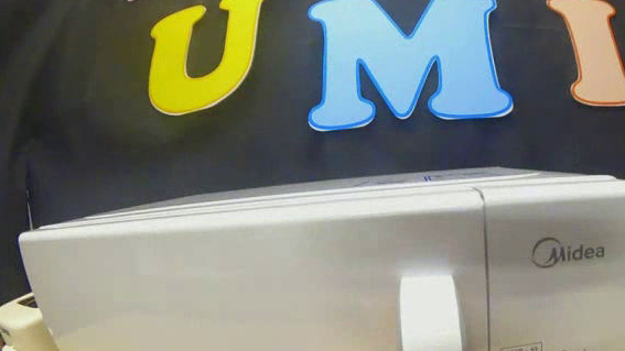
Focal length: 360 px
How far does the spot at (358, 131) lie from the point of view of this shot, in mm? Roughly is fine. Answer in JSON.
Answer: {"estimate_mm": 600}
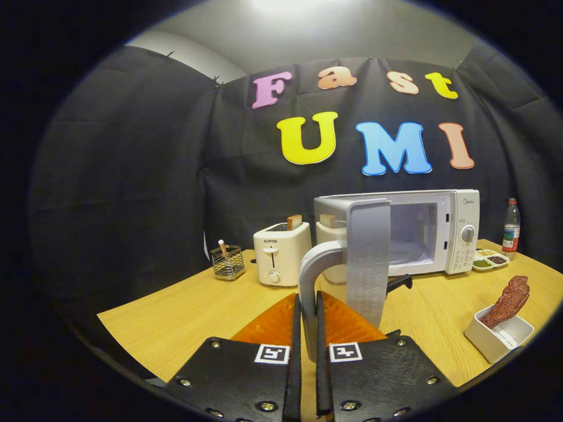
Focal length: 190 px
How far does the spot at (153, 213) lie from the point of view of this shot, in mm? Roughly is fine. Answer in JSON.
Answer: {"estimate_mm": 781}
